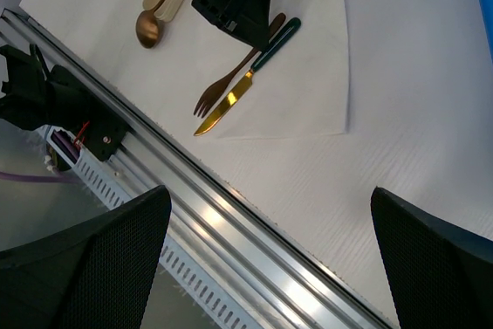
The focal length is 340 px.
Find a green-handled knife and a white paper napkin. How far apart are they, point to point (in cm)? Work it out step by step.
Green-handled knife: at (222, 108), depth ≈ 43.8 cm
White paper napkin: at (318, 47), depth ≈ 39.6 cm
Gap across the image ≈ 13.5 cm
Depth gap = 43.8 − 39.6 = 4.2 cm
Distance = √(gap across the image² + depth gap²) = √(13.5² + 4.2²) = 14.1 cm
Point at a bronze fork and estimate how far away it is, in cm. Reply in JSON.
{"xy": [212, 95], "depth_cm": 44.8}
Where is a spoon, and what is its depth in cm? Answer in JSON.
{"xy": [149, 28], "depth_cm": 48.1}
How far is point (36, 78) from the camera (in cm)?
42.8
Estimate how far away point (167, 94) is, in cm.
47.8
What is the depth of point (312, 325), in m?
0.372
